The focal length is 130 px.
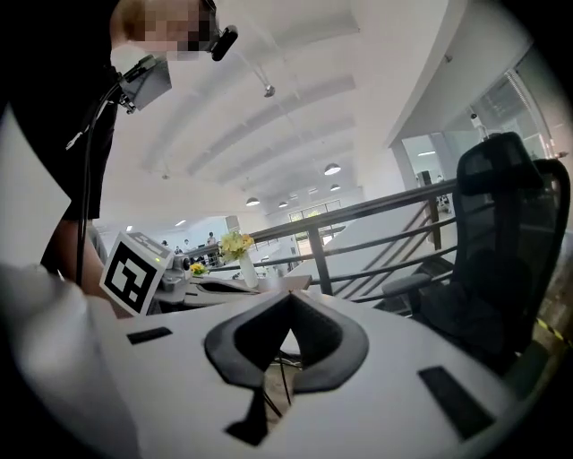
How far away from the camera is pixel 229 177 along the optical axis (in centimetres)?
500.1

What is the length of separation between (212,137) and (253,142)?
123.3 cm

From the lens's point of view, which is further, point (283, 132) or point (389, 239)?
point (283, 132)

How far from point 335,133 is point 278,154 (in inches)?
78.50

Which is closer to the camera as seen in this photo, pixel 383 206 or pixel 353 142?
pixel 383 206

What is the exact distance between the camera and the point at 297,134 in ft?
12.434

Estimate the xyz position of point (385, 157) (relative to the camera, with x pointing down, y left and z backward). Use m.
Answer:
(-1.748, -2.415, -2.841)

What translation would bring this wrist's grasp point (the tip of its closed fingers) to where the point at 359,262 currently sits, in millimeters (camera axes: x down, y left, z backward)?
(562, -1143, -1966)

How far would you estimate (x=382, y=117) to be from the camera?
184.6 cm

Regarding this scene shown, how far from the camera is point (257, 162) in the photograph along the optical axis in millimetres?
4571

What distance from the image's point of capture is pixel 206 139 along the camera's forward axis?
2867 millimetres

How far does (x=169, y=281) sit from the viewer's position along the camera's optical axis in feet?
0.369

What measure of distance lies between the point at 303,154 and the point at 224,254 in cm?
509.8

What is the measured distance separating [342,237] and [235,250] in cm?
187.8

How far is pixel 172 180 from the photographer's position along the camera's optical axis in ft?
11.783

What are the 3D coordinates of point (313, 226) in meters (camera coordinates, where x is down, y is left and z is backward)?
(0.006, -0.132, -0.782)

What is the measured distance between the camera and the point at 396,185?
2.784 m

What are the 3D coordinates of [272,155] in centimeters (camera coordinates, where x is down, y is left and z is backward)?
(-243.3, 65.2, -437.5)

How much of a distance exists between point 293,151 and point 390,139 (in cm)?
320.8

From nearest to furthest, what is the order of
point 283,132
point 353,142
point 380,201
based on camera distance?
point 380,201
point 283,132
point 353,142

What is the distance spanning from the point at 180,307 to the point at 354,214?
0.775m

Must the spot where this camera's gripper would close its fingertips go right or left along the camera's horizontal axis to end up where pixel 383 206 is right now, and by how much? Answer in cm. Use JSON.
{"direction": "right", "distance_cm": 51.1}

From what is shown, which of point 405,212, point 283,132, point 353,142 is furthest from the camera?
point 353,142

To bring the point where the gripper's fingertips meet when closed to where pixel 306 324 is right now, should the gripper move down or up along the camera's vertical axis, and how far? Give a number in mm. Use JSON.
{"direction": "down", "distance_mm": 24}

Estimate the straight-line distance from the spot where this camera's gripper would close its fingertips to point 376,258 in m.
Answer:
2.369

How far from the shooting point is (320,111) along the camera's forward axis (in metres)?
2.928

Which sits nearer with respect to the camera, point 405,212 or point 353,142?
point 405,212
